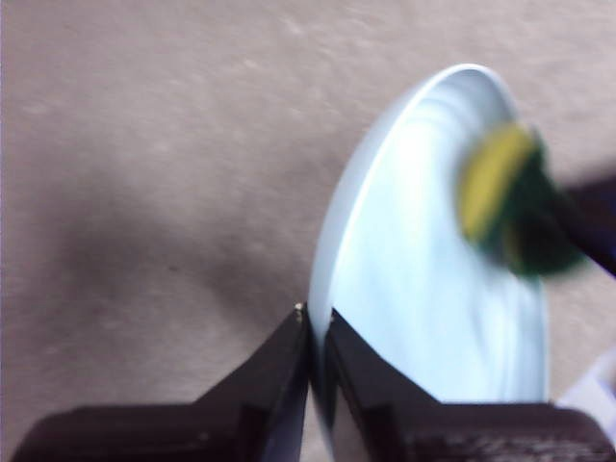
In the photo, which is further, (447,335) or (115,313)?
(115,313)

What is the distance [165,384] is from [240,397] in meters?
0.235

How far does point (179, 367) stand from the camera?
294mm

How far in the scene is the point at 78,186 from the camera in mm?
330

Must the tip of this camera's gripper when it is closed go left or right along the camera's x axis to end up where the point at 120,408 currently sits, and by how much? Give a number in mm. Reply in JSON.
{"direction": "left", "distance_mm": 25}

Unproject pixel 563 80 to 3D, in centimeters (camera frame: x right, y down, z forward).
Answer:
(33.3, -20.3, 58.9)

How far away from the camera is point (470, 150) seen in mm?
185

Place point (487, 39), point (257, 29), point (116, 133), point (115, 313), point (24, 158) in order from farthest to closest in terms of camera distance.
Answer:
point (487, 39)
point (257, 29)
point (116, 133)
point (24, 158)
point (115, 313)

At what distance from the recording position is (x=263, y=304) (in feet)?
1.080

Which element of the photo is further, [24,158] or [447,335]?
[24,158]

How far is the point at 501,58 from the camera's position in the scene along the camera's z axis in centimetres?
57.0

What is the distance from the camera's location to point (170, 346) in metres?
0.298

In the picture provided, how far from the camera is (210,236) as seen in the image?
0.340m

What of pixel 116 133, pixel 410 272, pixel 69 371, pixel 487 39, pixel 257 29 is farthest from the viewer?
pixel 487 39

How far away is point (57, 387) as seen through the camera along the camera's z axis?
271 mm

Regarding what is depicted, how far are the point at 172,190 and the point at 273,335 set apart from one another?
269 mm

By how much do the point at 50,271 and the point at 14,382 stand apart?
0.236 feet

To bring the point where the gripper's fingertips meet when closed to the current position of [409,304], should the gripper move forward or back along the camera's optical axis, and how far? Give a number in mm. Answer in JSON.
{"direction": "forward", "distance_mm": 30}

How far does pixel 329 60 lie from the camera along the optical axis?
47.6 centimetres

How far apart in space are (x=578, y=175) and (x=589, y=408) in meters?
0.267

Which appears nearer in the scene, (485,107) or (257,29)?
(485,107)

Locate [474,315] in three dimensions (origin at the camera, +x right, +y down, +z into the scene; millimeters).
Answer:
(71, 37, 196)

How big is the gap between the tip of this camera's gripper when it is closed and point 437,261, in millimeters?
67

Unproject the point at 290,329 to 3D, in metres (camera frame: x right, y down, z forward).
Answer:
(-0.006, 0.025, 0.111)

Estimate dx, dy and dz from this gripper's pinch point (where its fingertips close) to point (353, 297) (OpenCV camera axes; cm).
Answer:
(1.3, -0.5, 0.9)

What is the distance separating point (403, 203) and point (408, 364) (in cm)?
5.9

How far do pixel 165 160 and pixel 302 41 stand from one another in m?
0.217
